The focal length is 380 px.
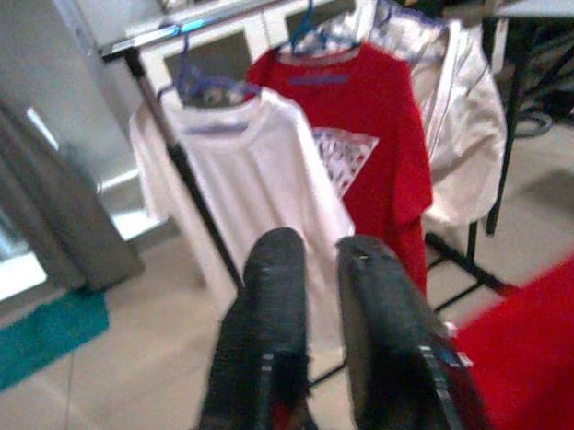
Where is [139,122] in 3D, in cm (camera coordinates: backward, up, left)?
(-61.1, 15.3, 24.4)

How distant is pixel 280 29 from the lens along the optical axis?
1046 mm

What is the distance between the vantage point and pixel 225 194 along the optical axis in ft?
2.294

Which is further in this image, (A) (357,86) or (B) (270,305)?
(A) (357,86)

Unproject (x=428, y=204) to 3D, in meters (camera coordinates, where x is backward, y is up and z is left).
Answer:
(-0.641, 0.017, -0.245)

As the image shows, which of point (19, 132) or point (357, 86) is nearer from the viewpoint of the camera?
point (357, 86)

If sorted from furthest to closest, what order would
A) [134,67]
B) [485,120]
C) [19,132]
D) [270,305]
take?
[19,132] → [485,120] → [134,67] → [270,305]

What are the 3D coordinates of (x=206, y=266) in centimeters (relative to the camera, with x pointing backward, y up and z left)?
(-80.3, -11.3, 17.4)

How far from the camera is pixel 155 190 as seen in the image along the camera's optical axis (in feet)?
2.339

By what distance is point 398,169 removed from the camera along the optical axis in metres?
0.623

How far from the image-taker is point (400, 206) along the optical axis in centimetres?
64.5

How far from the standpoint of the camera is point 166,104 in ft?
2.053

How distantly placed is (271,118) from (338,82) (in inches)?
5.49

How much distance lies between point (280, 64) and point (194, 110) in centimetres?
19.1

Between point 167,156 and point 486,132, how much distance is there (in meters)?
0.610

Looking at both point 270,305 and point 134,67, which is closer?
point 270,305

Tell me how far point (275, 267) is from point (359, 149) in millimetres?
627

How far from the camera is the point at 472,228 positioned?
3.431 ft

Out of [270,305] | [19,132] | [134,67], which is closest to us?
[270,305]

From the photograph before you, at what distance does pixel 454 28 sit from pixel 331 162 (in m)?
0.312

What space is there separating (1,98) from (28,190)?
28.2 cm

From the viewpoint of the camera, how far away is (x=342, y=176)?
729 mm

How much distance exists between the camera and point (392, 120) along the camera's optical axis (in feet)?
1.954
